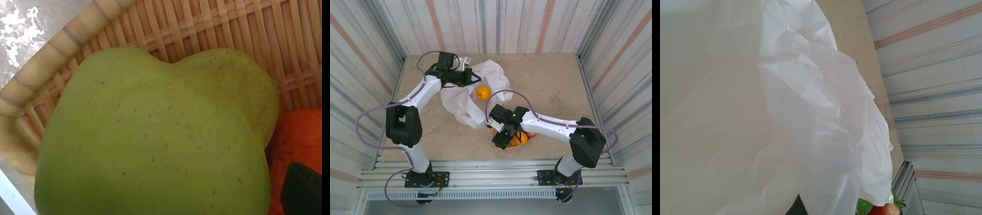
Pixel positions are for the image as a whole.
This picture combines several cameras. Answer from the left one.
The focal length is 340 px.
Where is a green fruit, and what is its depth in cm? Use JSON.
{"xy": [155, 160], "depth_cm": 7.2}
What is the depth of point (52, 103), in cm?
12.4
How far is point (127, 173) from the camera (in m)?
0.07
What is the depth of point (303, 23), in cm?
13.1
